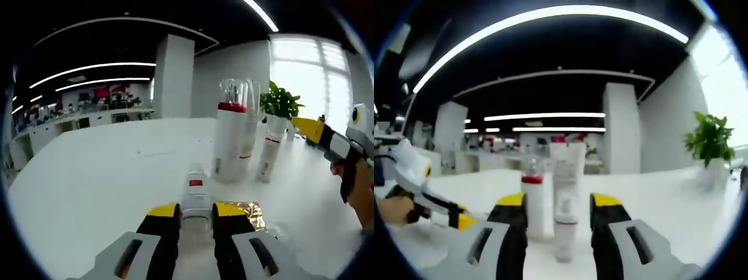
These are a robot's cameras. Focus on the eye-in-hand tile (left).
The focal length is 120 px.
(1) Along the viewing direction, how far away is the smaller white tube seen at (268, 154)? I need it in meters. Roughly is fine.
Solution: 0.20
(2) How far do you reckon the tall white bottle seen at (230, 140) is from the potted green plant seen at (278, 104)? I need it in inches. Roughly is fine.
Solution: 28
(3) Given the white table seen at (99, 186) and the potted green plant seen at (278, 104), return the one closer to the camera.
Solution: white table
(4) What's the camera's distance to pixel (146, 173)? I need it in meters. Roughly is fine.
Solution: 0.22
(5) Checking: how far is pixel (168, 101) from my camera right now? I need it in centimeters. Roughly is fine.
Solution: 255
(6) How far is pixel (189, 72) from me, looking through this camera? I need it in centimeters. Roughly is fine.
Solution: 255
